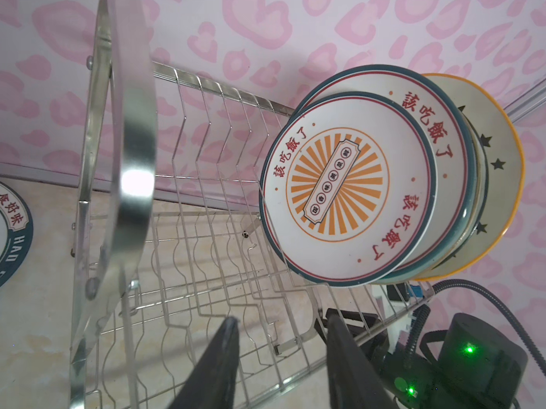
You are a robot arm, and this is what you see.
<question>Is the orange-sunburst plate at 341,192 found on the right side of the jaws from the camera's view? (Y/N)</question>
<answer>Y</answer>
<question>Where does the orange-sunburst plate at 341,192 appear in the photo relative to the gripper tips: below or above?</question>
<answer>above</answer>
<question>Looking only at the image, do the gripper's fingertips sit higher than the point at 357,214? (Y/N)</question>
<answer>N</answer>
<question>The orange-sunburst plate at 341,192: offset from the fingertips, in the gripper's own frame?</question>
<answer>right: 0.064 m, then down: 0.037 m, then forward: 0.167 m</answer>
